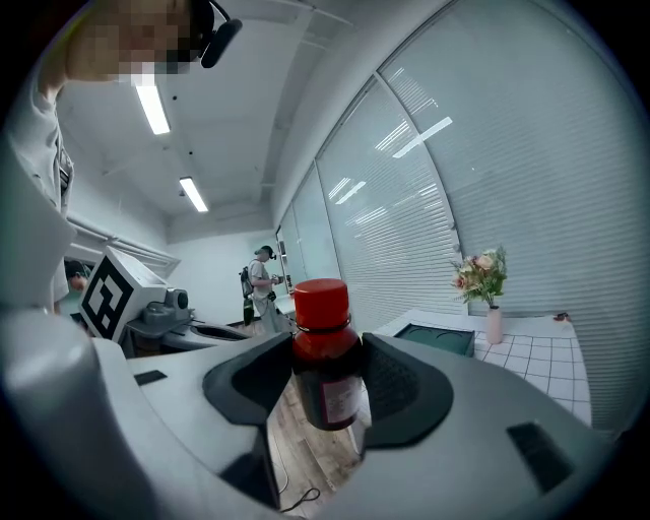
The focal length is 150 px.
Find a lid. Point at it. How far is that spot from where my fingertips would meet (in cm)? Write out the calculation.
Where the fingertips would meet: at (316, 330), depth ~ 10.7 cm
Lid: at (321, 301), depth ~ 7.8 cm
Ahead = object depth - fingertip depth = 7.8 - 10.7 = -2.9 cm
Right of the fingertips ~ 0.4 cm
Down from the fingertips ~ -3.1 cm
Total distance = sqrt(ahead**2 + right**2 + down**2) = sqrt((-2.9)**2 + 0.4**2 + (-3.1)**2) = 4.3 cm
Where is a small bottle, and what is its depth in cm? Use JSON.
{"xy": [328, 352], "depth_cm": 7.9}
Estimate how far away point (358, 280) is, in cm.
135.0
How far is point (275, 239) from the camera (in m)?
4.518
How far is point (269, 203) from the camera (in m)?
4.588
